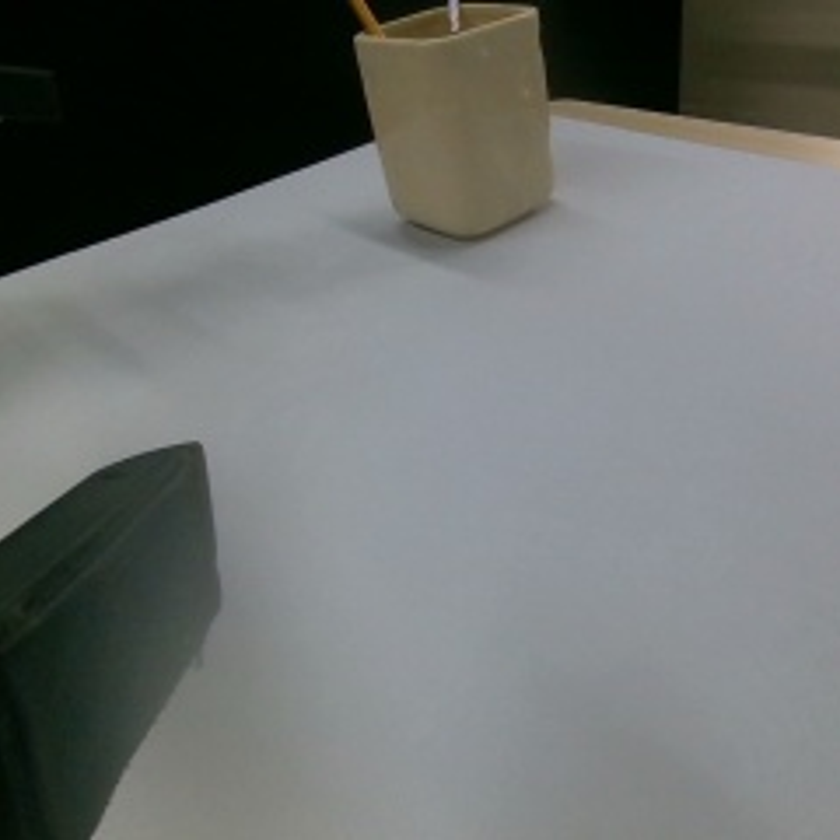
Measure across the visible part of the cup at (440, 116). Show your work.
Actual span: about 9.9 cm
Edge pixels: (372, 123), (546, 107)
Apparent span = sqrt((546 - 372)^2 + (123 - 107)^2) = 175 px
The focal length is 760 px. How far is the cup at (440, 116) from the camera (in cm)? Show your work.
Distance from the camera = focal length * actual span / apparent span = 760 * 9.9 / 175 = 43.0 cm
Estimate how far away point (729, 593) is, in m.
0.218
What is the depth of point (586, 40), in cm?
121.4
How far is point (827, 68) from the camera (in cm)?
142.6
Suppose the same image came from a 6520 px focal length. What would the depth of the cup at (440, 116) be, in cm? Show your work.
Distance from the camera = focal length * actual span / apparent span = 6520 * 9.9 / 175 = 368.8 cm
